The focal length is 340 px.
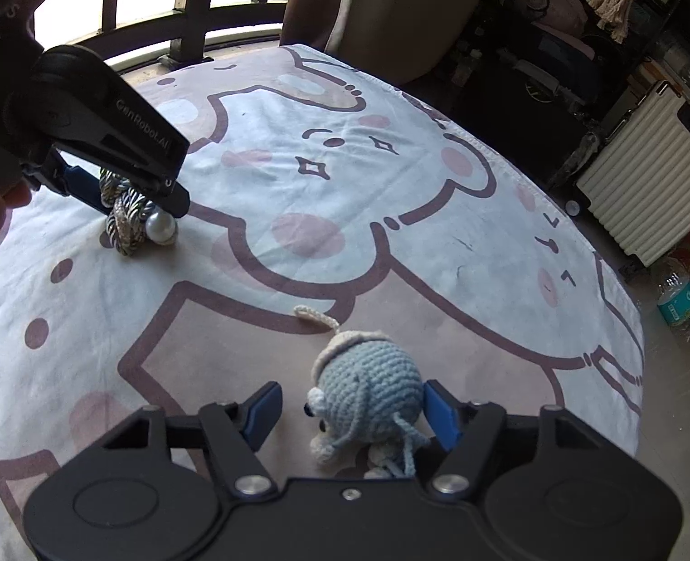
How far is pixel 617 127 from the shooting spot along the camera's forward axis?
614 mm

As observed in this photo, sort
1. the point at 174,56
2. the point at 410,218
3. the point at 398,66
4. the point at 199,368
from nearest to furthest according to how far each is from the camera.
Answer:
the point at 199,368
the point at 410,218
the point at 174,56
the point at 398,66

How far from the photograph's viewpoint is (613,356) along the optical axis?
27.1 centimetres

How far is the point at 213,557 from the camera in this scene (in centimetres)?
3.5

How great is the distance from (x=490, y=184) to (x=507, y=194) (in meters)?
0.023

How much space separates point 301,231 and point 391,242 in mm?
67

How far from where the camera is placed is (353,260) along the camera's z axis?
0.747ft

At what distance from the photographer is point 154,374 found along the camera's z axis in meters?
0.149

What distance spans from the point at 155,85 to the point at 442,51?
83.0 centimetres

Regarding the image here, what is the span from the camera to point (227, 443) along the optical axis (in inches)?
2.67

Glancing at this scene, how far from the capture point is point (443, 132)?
1.260 feet

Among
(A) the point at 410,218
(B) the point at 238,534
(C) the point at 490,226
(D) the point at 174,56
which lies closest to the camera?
(B) the point at 238,534

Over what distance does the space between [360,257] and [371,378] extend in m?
0.120

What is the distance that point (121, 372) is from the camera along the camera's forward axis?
5.64 inches

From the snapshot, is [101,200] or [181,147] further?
[101,200]

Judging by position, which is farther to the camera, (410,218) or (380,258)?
(410,218)

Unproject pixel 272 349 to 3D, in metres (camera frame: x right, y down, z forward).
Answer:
(-0.039, 0.037, 0.177)

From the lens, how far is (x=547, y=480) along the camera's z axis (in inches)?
1.85

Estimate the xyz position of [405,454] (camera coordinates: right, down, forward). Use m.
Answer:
(0.025, 0.071, 0.124)

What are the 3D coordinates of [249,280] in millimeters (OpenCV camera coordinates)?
(-57, 0, 196)

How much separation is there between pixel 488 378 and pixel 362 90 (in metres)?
0.372

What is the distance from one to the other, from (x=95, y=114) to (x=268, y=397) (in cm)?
11.7

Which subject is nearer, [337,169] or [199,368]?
[199,368]
